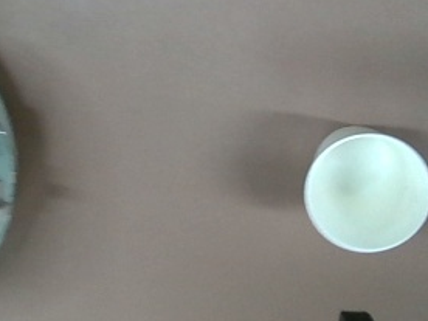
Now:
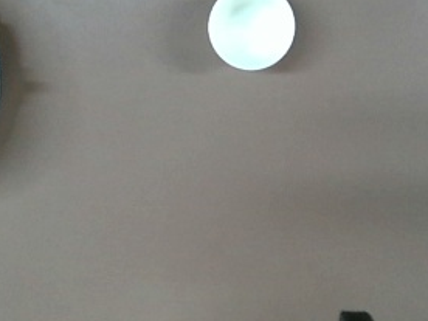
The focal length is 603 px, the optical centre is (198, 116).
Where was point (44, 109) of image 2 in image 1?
[69, 222]
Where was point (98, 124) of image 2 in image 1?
[136, 253]
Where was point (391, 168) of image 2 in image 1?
out of view
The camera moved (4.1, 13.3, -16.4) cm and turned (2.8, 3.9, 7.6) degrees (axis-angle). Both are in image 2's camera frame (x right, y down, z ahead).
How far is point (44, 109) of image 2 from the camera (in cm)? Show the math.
Match in image 1: (69, 222)
Lens distortion: small
Corrected for the turn = (69, 222) rotated by (-2.8, -3.9, -7.6) degrees = (42, 274)
Parallax in y = 274 - 109 = 165 px
Pixels from centre = 274 - 116 = 158 px
Depth = (focal length * move down - pixels from centre * move ahead) / parallax = (603 * 13.3 - 158 * (-16.4)) / 165 = (8019.9 - (-2591.2)) / 165 = 10611.1 / 165 = 64.3 cm
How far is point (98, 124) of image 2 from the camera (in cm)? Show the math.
Match in image 1: (136, 253)
Lens distortion: small
Corrected for the turn = (136, 253) rotated by (-2.8, -3.9, -7.6) degrees = (114, 296)
Parallax in y = 296 - 124 = 172 px
Pixels from centre = 296 - 116 = 180 px
Depth = (focal length * move down - pixels from centre * move ahead) / parallax = (603 * 13.3 - 180 * (-16.4)) / 172 = (8019.9 - (-2952)) / 172 = 10971.9 / 172 = 63.8 cm
